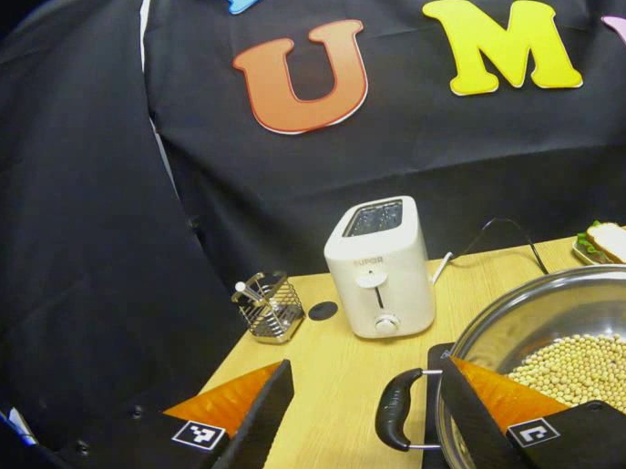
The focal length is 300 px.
distance pixel (358, 373) and the white toaster seen at (379, 269)
Answer in a sentence. -> The straight-line distance between pixel (358, 373) and the white toaster seen at (379, 269) is 6.0 inches.
Based on this photo, what's the distance between pixel (492, 206) and the steel pot seen at (611, 310)? Answer in a sentence. -> A string stretched from pixel (492, 206) to the steel pot seen at (611, 310) would measure 16.3 inches.
I need to know which is nearer the camera, pixel (295, 35) or the steel pot seen at (611, 310). Answer in a sentence. -> In the depth comparison of pixel (295, 35) and the steel pot seen at (611, 310), the closer one is the steel pot seen at (611, 310).
Kindly provide the distance between pixel (295, 35) and pixel (384, 459). Answer in a sentence. -> The distance of pixel (295, 35) from pixel (384, 459) is about 32.6 inches.
Depth estimate for pixel (366, 96), please. Answer in a sentence. -> The distance from the camera to pixel (366, 96) comes out to 21.0 inches.
Find the depth of the white toaster seen at (379, 269). Answer in a sentence. -> The range from the camera to the white toaster seen at (379, 269) is 12.6 inches.
What is the depth value of pixel (520, 374)? Answer in a sentence. -> Pixel (520, 374) sits 7.2 inches from the camera.
Need the camera-distance difference: pixel (419, 384) minus pixel (384, 459). Answer in a sentence. -> Pixel (419, 384) is more remote from the camera than pixel (384, 459) by 2.9 inches.
